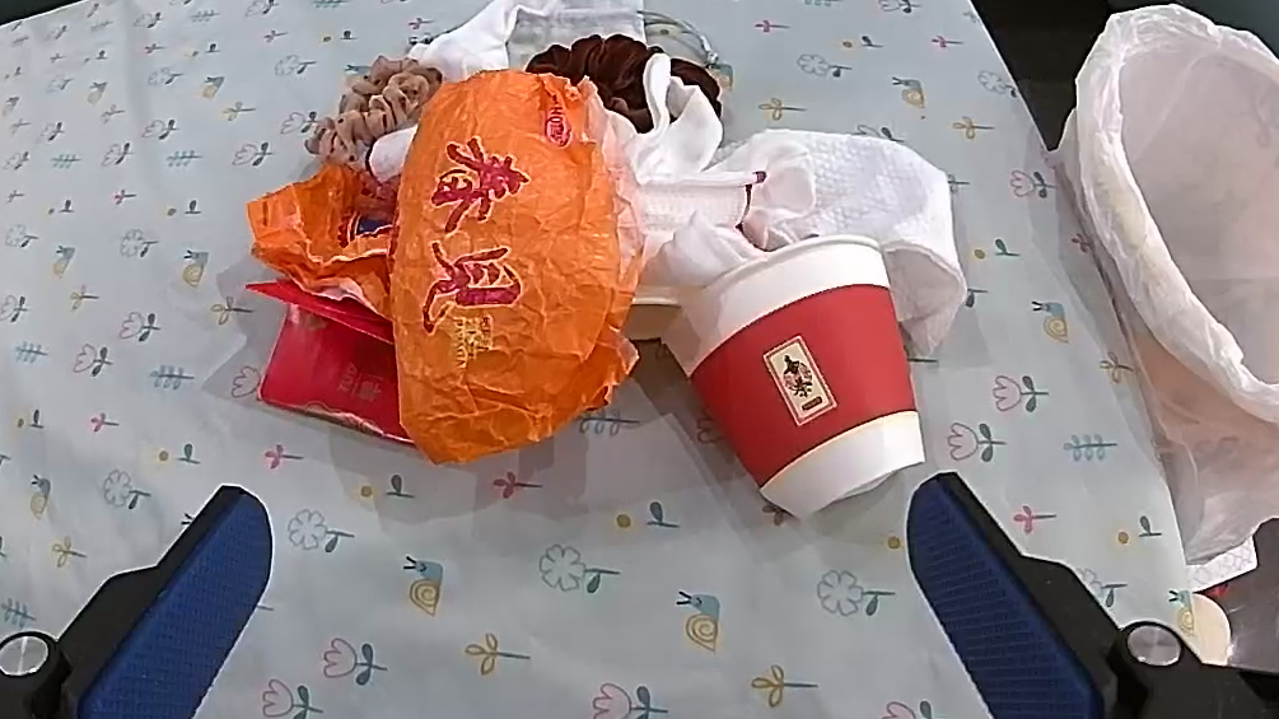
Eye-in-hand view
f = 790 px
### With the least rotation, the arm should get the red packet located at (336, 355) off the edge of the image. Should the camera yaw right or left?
right

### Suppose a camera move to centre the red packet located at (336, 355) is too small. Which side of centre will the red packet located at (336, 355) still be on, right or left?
left

